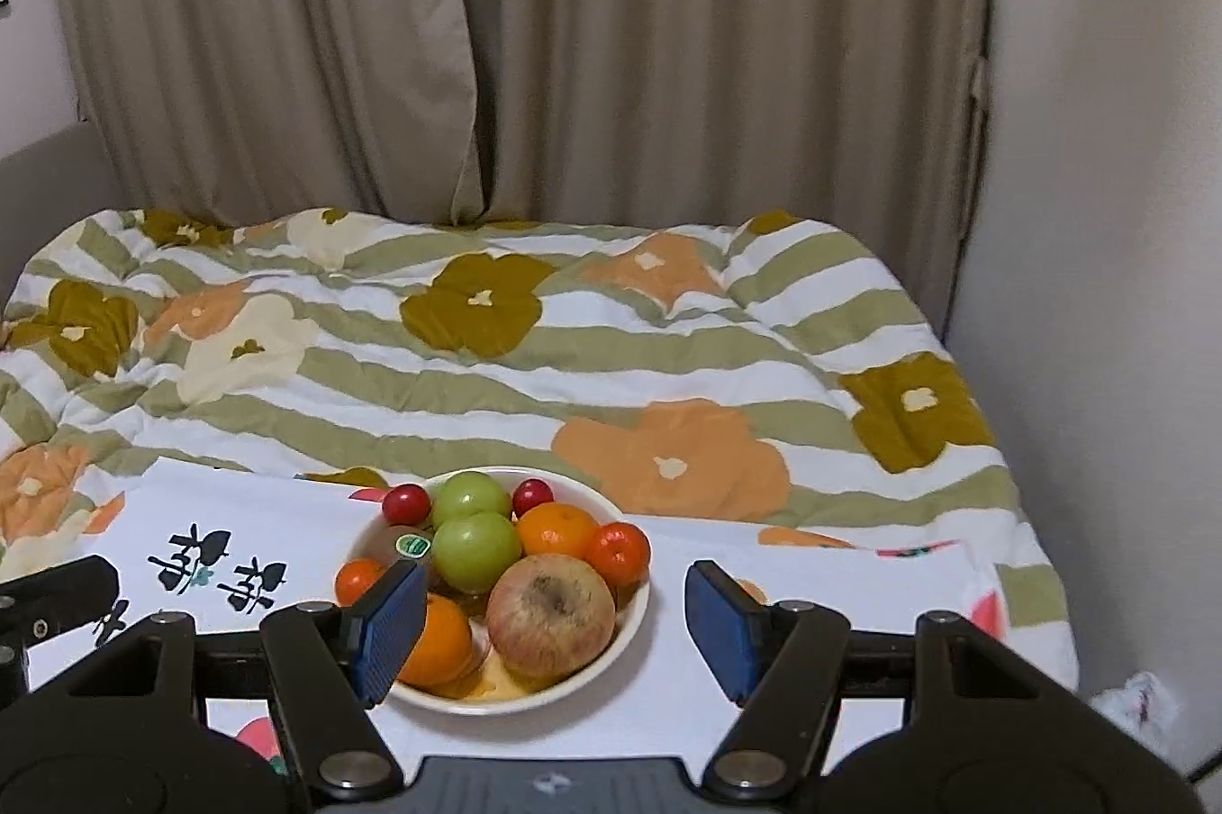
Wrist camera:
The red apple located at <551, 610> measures 71 millimeters across.
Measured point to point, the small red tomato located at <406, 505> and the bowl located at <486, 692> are 138 millimeters apart.
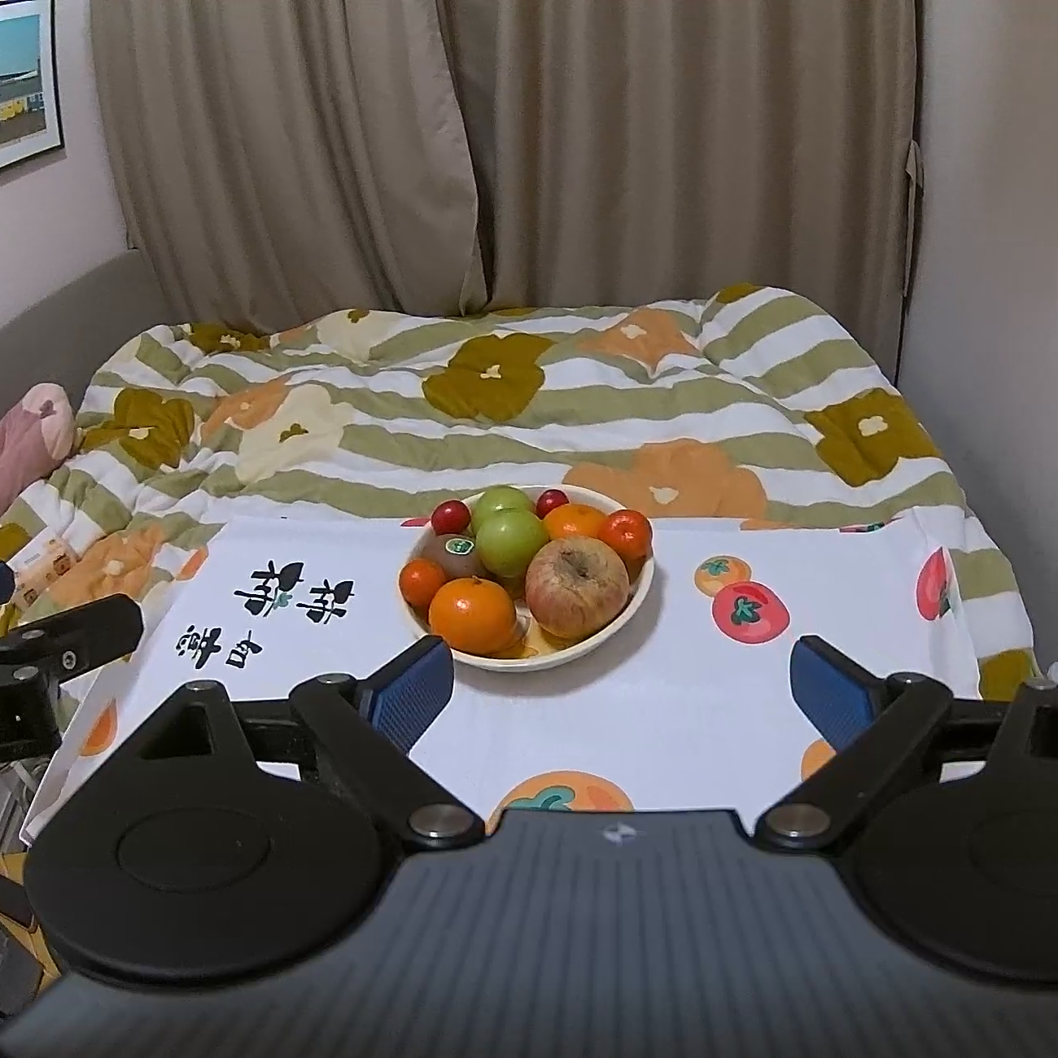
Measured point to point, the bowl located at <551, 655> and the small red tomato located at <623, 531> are 110 millimeters apart.
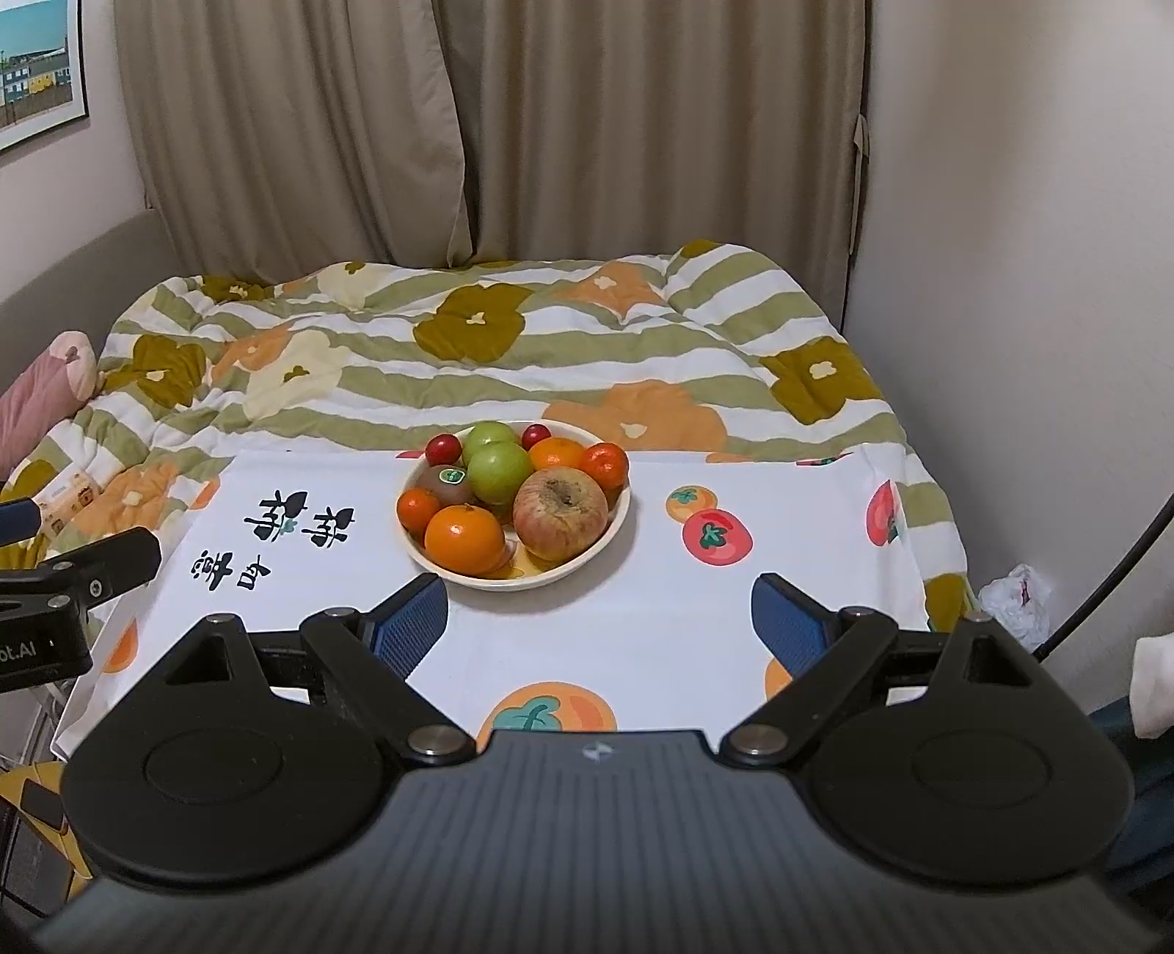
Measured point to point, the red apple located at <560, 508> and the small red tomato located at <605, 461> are 66 millimeters apart.
